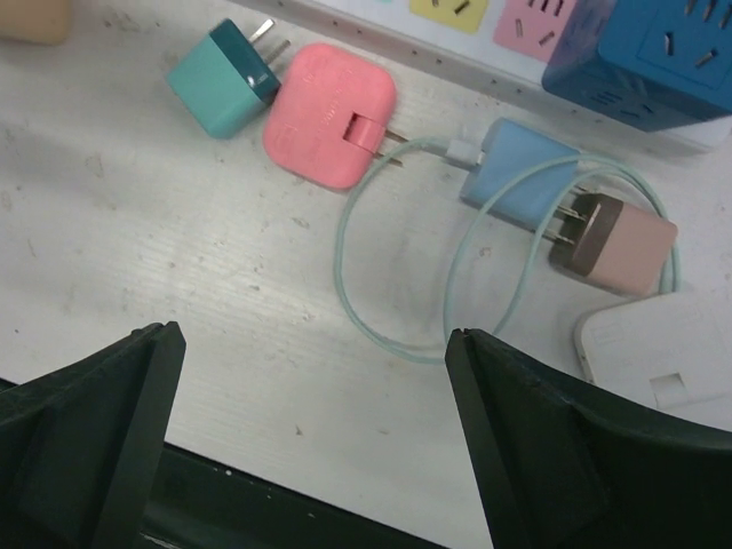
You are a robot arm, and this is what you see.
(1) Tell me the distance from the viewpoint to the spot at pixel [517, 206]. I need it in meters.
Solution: Approx. 0.251 meters.
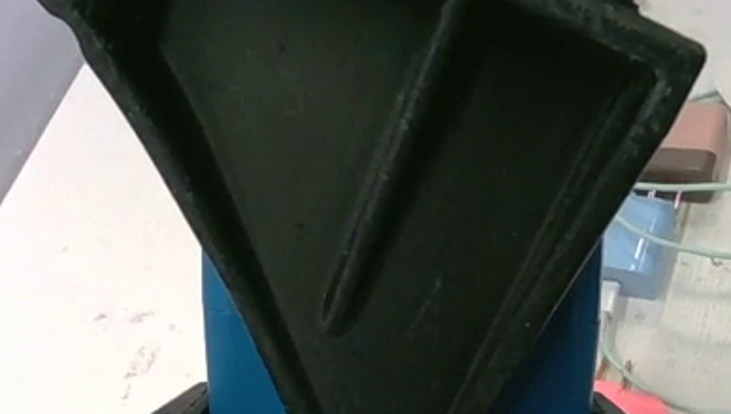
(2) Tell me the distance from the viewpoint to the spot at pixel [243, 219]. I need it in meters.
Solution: Approx. 0.105 meters.
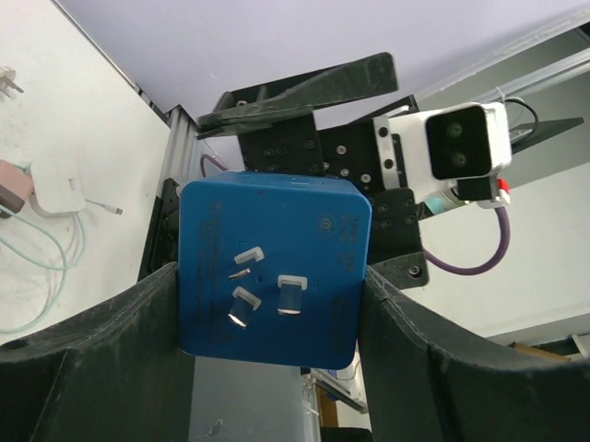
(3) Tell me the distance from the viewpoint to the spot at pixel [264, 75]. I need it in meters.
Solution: Approx. 0.780 meters.
